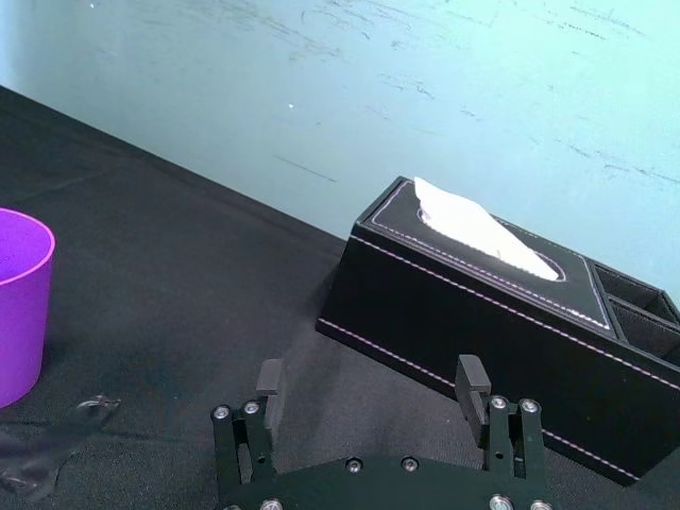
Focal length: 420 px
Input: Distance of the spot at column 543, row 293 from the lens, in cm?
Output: Approximately 26.1 cm.
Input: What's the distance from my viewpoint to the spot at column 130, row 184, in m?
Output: Approximately 0.403 m.
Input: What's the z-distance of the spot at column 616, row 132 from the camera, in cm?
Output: Approximately 53.9 cm.
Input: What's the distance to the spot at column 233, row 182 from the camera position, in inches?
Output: Approximately 30.2 in.
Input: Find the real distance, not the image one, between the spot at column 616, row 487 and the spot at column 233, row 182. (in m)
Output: Approximately 0.691 m.
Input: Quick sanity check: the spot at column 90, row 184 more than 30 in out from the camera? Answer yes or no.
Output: No.
